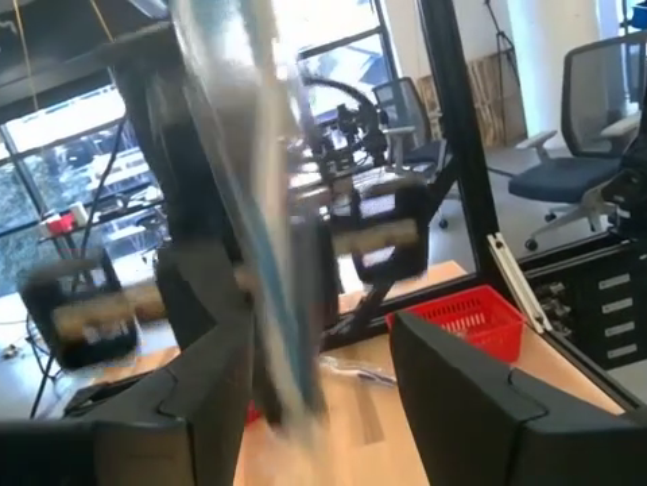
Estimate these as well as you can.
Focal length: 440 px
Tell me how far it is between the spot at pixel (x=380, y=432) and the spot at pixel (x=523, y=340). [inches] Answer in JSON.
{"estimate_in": 9.0}
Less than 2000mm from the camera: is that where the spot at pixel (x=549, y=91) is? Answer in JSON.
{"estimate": false}
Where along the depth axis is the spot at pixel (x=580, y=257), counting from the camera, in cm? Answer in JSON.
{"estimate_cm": 70.1}
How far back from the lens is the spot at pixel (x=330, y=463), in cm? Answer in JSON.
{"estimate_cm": 48.0}
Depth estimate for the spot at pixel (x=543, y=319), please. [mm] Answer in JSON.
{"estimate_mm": 599}
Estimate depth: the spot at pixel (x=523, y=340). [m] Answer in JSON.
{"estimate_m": 0.585}
